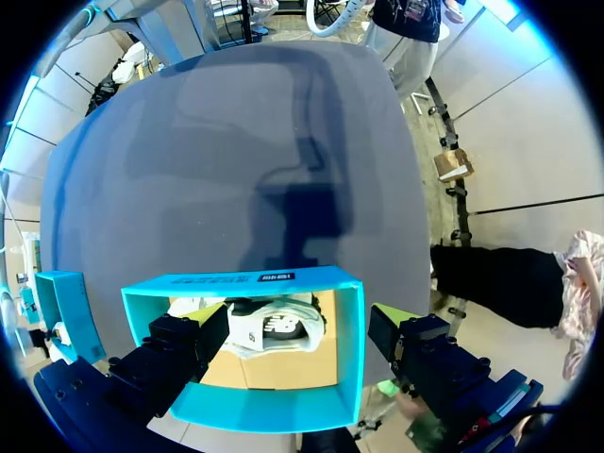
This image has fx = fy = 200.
Compute the norm of the vector from the white shoe near column 274, row 327 to point column 329, row 95. [centimeters] The actual distance between the white shoe near column 274, row 327 and point column 329, row 95 is close to 50.7 centimeters.
The white shoe near column 274, row 327 further away than point column 265, row 161? no
depth from camera for point column 325, row 238
[centimeters] In this image, the depth of point column 325, row 238 is roughly 38.0 centimeters.
Judging from the image, how far is point column 166, row 180 from point column 218, row 193? [centimeters] The distance from point column 166, row 180 to point column 218, row 193 is 14.1 centimeters.
Quick one: depth of point column 329, row 95? [centimeters] From where the picture was taken, point column 329, row 95 is about 39.3 centimeters away.
distance point column 325, row 238 and point column 265, row 161
[centimeters] The distance of point column 325, row 238 from point column 265, row 161 is about 19.1 centimeters.
Range to point column 243, row 311? [centimeters] The z-distance from the camera to point column 243, row 311 is 28.1 centimeters.
